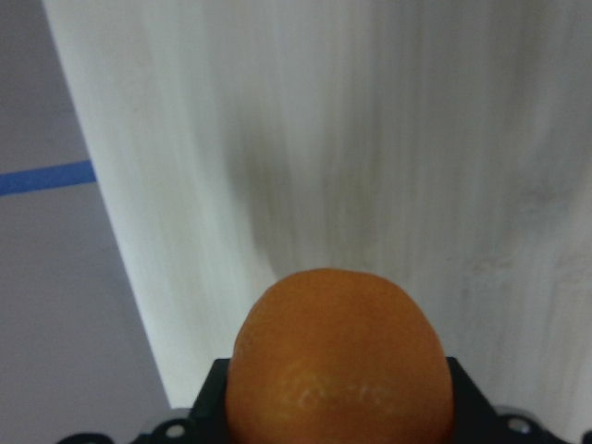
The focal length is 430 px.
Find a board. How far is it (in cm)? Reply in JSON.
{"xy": [416, 140], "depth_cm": 16.4}
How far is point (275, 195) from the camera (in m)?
0.178
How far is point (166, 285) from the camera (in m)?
0.202
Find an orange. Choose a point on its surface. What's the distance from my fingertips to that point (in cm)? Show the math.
Where the fingertips would meet: pixel (331, 377), depth ≈ 16.0 cm
Orange: pixel (341, 355), depth ≈ 11.4 cm
Ahead = object depth - fingertip depth = 11.4 - 16.0 = -4.6 cm
Right of the fingertips ≈ -0.1 cm
Down from the fingertips ≈ -2.2 cm
Straight-line distance = √(ahead² + right² + down²) = √((-4.6)² + (-0.1)² + (-2.2)²) = 5.1 cm
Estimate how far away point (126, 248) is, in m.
0.195
